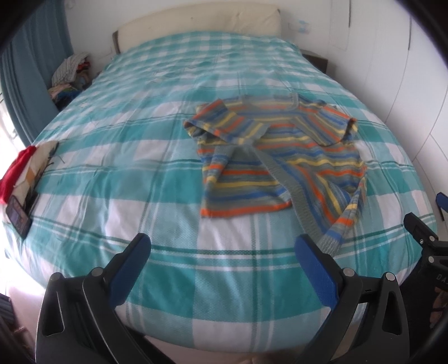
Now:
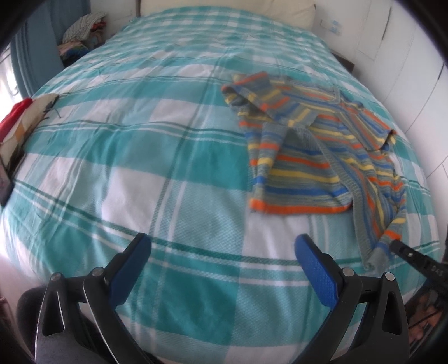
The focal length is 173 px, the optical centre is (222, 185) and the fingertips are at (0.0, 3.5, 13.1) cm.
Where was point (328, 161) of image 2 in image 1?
[267, 168]
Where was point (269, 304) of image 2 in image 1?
[220, 285]
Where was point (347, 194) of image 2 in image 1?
[287, 192]
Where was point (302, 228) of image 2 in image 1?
[245, 226]
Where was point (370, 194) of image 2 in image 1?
[318, 187]
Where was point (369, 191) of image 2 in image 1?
[317, 185]
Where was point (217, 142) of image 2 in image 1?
[181, 170]
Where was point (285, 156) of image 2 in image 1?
[232, 170]
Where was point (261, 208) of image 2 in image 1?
[207, 214]
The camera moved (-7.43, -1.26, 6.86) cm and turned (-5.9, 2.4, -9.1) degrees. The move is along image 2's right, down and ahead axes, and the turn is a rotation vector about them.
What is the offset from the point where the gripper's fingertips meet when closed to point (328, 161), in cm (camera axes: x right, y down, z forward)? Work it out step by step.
In image 1: (267, 168)
Lens distortion: too large to triangulate
Estimated depth ~ 19.7 cm
Right of the camera ~ 14.1 cm
Down from the camera ~ -3.3 cm
From the fingertips = (right, down, depth) - fingertips = (14.1, -3.3, 19.7) - (0.0, 3.5, 13.1) = (14.1, -6.8, 6.6) cm
Would the fingertips close on that exact spot? no
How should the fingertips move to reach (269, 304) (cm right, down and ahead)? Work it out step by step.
In image 1: (220, 285)
Lens distortion: too large to triangulate
Estimated depth ~ 13.4 cm
Right of the camera ~ 4.6 cm
Down from the camera ~ 11.5 cm
From the fingertips = (right, down, depth) - fingertips = (4.6, 11.5, 13.4) - (0.0, 3.5, 13.1) = (4.6, 8.0, 0.3) cm
Would the fingertips close on that exact spot? no
